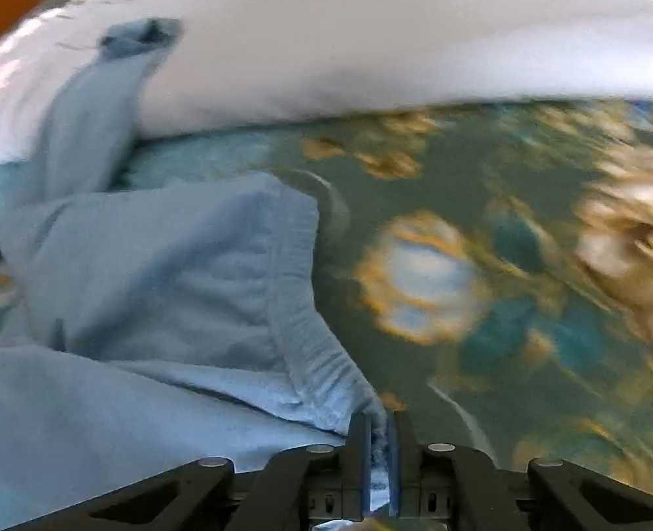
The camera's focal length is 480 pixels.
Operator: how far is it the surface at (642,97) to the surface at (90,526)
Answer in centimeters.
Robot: Approximately 42.0 centimeters.
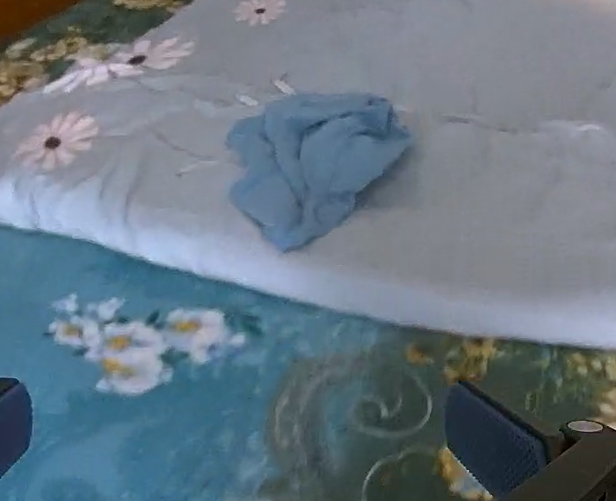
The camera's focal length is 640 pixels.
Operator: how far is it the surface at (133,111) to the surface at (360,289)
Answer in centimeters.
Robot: Approximately 48.2 centimeters.
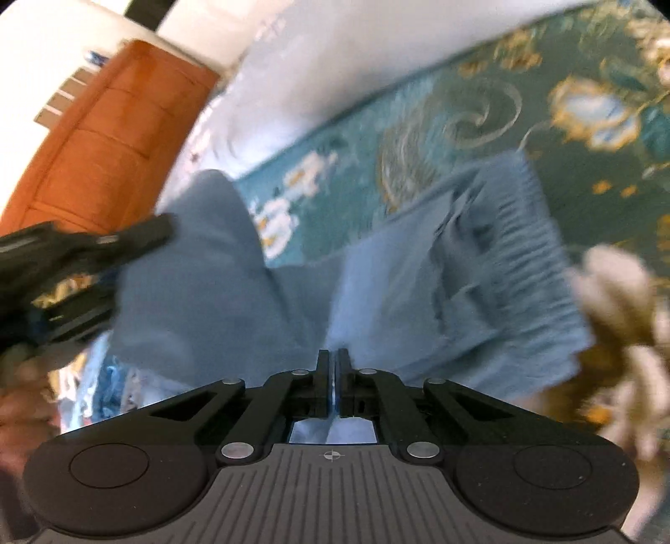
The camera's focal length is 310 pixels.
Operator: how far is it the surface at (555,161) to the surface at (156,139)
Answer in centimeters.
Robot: Approximately 137.1 centimeters.
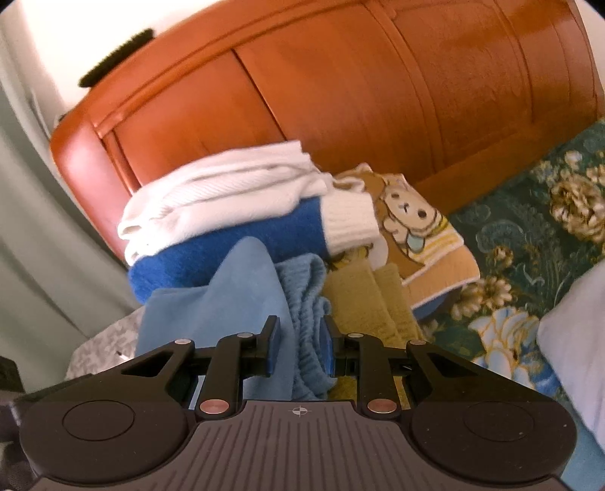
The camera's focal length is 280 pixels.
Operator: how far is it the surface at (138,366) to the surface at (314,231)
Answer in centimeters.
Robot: Approximately 23.1 centimeters.
